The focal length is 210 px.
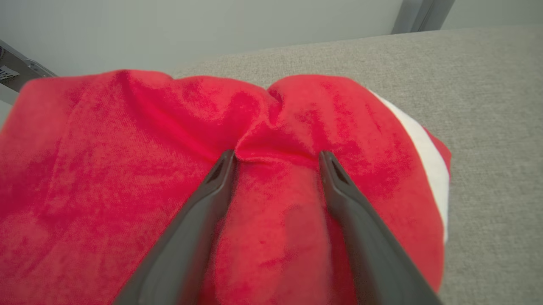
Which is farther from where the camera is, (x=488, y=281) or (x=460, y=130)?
(x=460, y=130)

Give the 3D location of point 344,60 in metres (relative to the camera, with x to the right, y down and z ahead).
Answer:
(0.071, -0.083, 0.202)

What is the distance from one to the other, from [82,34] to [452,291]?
75.6 cm

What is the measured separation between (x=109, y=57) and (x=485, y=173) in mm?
756

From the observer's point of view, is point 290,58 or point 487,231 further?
point 290,58

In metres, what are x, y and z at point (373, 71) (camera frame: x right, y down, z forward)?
(0.092, -0.067, 0.186)

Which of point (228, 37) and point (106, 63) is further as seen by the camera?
point (106, 63)

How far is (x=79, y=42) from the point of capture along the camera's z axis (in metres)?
0.50

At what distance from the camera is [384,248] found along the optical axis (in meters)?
0.06

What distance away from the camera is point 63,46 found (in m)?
0.51

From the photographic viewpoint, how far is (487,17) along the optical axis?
1.388 ft

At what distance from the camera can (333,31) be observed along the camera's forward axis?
1.555 ft

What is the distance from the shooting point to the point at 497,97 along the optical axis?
0.15 metres

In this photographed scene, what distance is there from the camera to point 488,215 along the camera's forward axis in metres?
0.12

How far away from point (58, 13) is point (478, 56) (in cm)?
73.9

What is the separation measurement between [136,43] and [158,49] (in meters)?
0.05

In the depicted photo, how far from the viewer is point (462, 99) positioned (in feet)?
0.52
